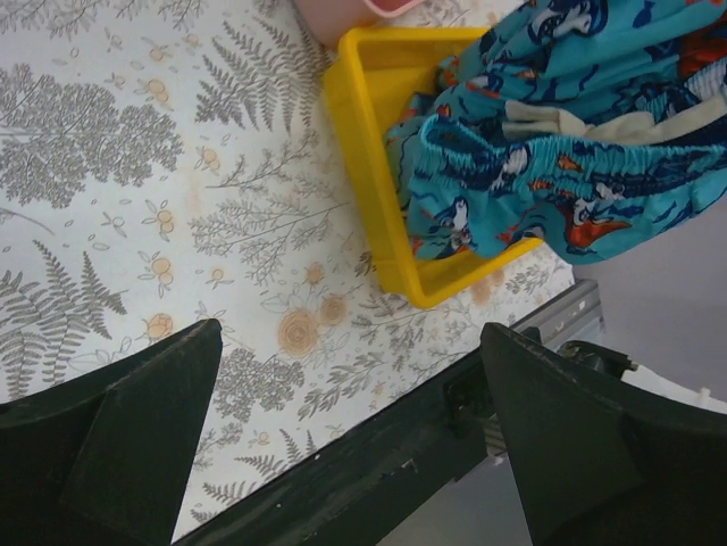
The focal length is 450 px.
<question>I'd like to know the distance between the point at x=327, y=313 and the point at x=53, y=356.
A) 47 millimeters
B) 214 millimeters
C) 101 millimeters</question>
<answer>B</answer>
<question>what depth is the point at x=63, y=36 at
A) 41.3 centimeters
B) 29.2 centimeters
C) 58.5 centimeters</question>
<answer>B</answer>
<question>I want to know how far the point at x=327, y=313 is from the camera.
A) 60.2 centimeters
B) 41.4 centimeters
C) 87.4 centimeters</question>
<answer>B</answer>
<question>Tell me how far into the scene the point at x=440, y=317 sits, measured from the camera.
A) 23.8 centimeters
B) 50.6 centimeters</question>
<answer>B</answer>
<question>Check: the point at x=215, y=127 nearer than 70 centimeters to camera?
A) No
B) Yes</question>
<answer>B</answer>
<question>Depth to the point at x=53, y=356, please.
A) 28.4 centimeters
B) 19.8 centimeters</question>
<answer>A</answer>
